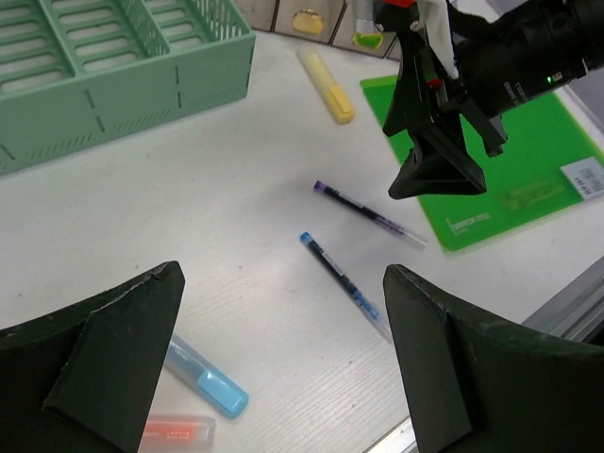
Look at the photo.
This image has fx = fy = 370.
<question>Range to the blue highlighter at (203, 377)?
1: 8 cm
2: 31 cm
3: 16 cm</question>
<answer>2</answer>
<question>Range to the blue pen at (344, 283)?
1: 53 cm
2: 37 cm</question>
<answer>2</answer>
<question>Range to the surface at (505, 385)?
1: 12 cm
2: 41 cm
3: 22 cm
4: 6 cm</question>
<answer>4</answer>
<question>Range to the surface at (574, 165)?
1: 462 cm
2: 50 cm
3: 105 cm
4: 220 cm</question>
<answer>2</answer>
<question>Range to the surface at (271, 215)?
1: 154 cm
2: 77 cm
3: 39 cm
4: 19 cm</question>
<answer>3</answer>
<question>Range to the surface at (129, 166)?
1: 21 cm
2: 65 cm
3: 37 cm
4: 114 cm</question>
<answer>3</answer>
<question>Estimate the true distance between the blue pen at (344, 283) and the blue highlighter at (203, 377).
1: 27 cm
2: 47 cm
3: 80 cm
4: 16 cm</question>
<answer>4</answer>
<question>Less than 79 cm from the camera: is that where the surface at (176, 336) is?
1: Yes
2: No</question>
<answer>1</answer>
